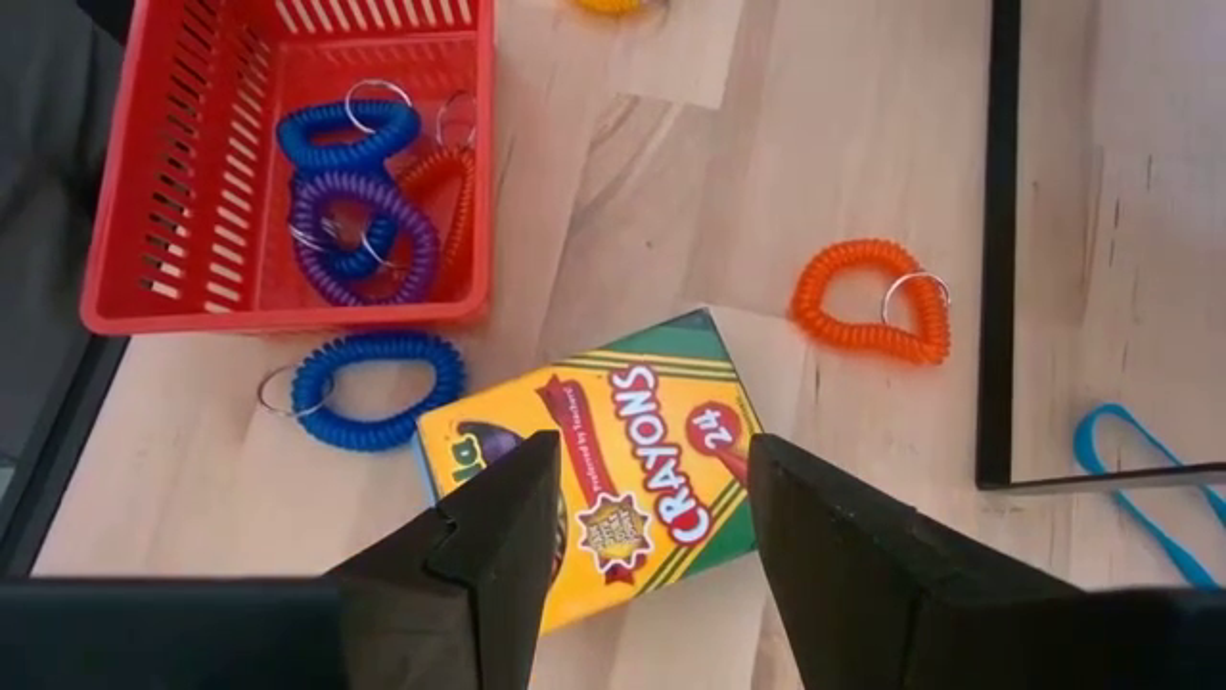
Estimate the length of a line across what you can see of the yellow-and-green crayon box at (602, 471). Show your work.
Actual span ≈ 7.2 cm
Endpoints: (558, 360), (650, 591)
Apparent span = √((650 - 558)² + (591 - 360)²) = 249 px
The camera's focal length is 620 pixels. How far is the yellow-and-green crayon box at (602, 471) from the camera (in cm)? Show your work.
Distance = focal length · actual span / apparent span = 620 · 7.2 / 249 = 17.9 cm
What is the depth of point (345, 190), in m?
0.202
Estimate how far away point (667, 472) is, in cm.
18.1
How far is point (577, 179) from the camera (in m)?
0.236
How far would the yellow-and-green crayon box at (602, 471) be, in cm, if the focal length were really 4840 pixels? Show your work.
Distance = focal length · actual span / apparent span = 4840 · 7.2 / 249 = 140.0 cm
